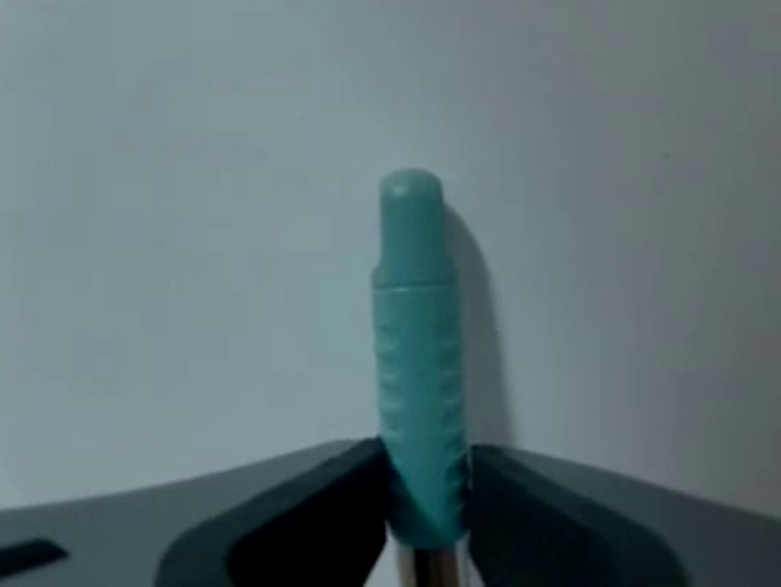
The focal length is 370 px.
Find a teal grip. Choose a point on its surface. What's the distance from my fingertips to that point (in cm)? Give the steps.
Where the fingertips would meet: pixel (410, 429), depth ≈ 10.7 cm
Teal grip: pixel (416, 324), depth ≈ 9.8 cm
Forward = object depth − fingertip depth = 9.8 − 10.7 = -0.9 cm
Right of the fingertips ≈ 0.3 cm
Down from the fingertips ≈ -3.4 cm
Total distance = √(forward² + right² + down²) = √((-0.9)² + 0.3² + (-3.4)²) = 3.5 cm
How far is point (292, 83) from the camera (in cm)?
9.8
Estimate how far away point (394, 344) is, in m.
0.098
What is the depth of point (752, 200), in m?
0.087
